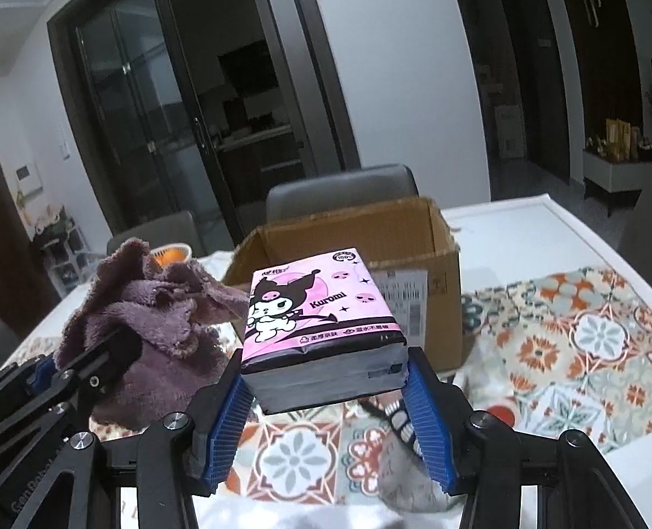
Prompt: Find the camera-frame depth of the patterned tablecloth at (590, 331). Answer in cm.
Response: Roughly 31.3 cm from the viewpoint.

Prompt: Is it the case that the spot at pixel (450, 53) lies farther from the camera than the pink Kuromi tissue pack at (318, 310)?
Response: yep

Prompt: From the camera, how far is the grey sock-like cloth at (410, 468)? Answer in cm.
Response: Close to 24.0 cm.

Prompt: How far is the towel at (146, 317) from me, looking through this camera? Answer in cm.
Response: Looks like 14.1 cm.

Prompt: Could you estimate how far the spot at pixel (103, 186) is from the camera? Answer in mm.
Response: Depth: 1731 mm.

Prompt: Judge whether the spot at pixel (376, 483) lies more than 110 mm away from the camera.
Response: yep

